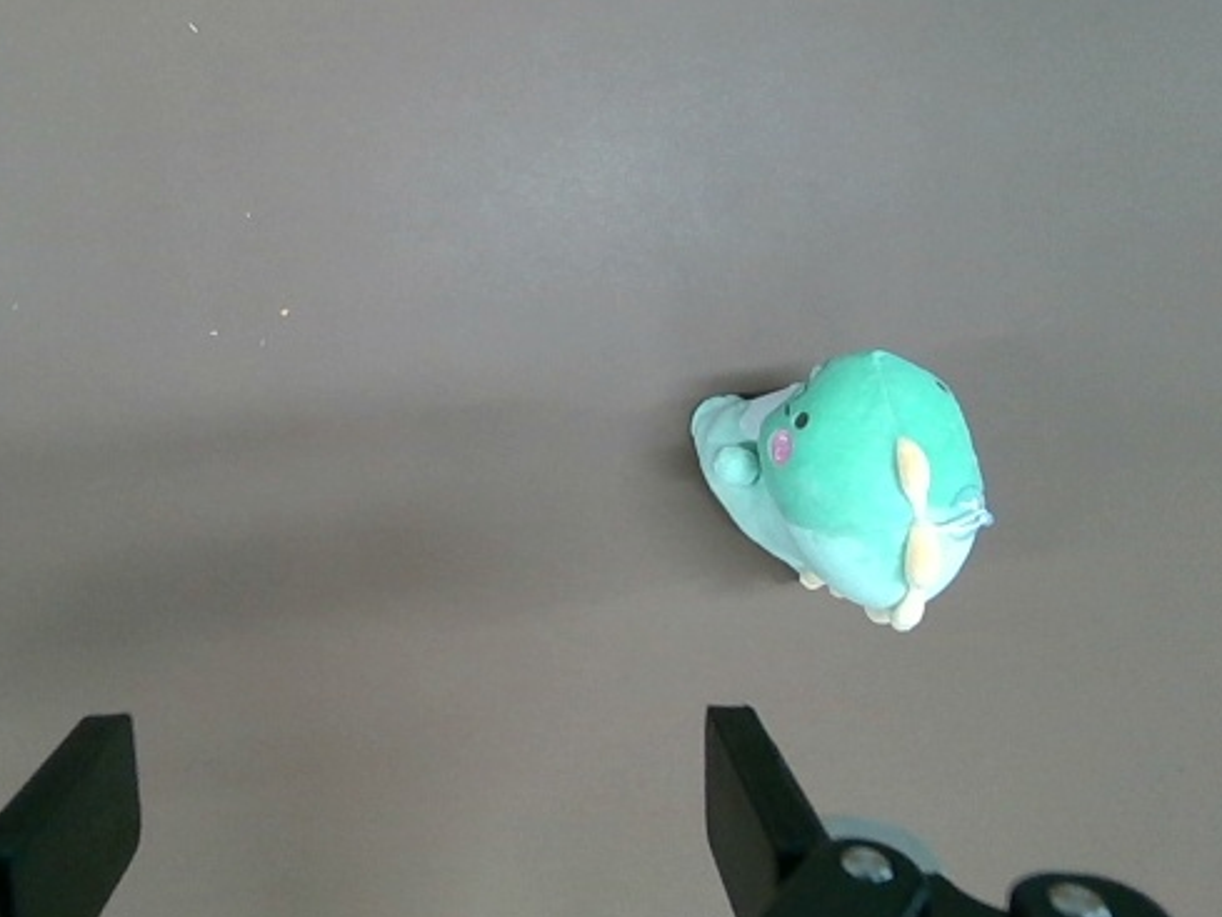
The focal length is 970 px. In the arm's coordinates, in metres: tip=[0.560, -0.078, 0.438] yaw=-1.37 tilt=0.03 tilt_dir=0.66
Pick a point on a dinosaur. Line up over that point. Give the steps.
Dinosaur: pixel (848, 483)
Where the gripper would land: (471, 410)
Error right in the picture ≈ 0.171 m
Error up in the picture ≈ -0.014 m
Picture right, in the arm's axes = (cos(yaw), sin(yaw)) = (cos(-1.37), sin(-1.37)) = (0.199, -0.980)
Picture up, in the arm's axes = (-sin(yaw), cos(yaw)) = (0.980, 0.199)
Move = error right × picture right + error up × picture up = 0.171 × (0.199, -0.980) + (-0.014) × (0.980, 0.199) = (0.020, -0.170) m
Target = tip + move = (0.560, -0.078) + (0.020, -0.170) = (0.580, -0.248) m
Length of the move = √(0.020² + (-0.170)²) = 0.171 m
Lined up before moving (within 0.02 m)? 0.171 ≥ 0.02, so no
